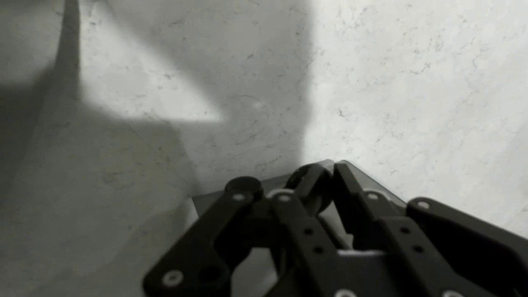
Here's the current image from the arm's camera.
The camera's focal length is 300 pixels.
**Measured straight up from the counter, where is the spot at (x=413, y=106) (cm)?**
around 0.0 centimetres

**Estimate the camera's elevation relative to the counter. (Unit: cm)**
around 20.5 centimetres

